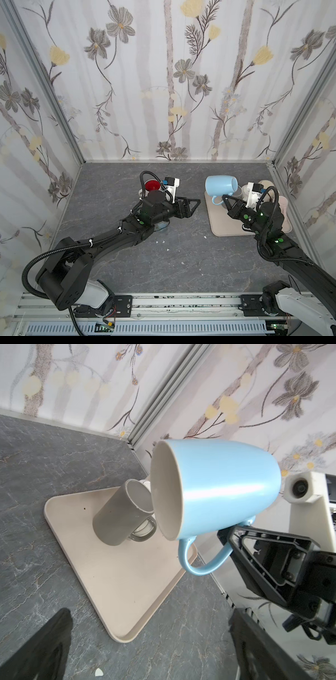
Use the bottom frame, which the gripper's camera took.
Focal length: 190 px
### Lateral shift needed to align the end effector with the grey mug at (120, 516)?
left by 5.6 centimetres

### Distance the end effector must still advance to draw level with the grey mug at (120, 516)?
approximately 23.9 centimetres

